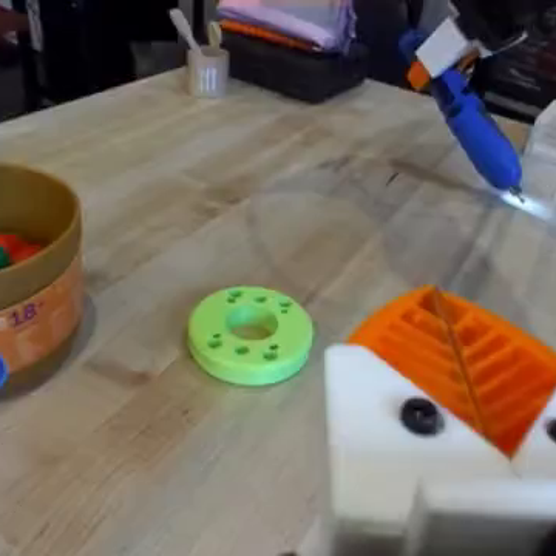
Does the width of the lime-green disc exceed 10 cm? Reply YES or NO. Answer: NO.
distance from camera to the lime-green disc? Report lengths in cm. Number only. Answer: 40.7
